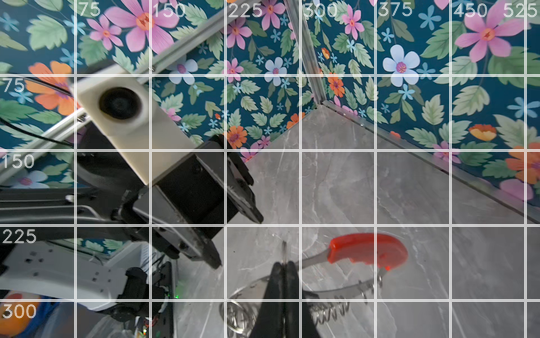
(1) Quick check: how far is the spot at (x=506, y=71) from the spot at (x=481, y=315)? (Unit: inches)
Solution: Close to 13.4 inches.
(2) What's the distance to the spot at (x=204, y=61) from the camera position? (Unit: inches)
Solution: Somewhere near 22.2 inches.
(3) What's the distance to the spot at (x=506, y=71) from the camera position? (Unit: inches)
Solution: Maybe 10.8 inches.
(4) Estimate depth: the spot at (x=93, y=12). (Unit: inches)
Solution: I'd estimate 16.7 inches.
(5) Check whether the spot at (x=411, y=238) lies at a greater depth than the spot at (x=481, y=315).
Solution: Yes
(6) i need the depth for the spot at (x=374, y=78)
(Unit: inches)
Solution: About 19.6 inches.
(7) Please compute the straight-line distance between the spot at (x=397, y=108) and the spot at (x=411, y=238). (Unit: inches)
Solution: It's about 11.7 inches.
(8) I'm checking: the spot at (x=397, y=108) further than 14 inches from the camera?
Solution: Yes
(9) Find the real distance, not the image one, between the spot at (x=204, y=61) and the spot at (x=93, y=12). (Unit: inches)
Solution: It's about 9.4 inches.
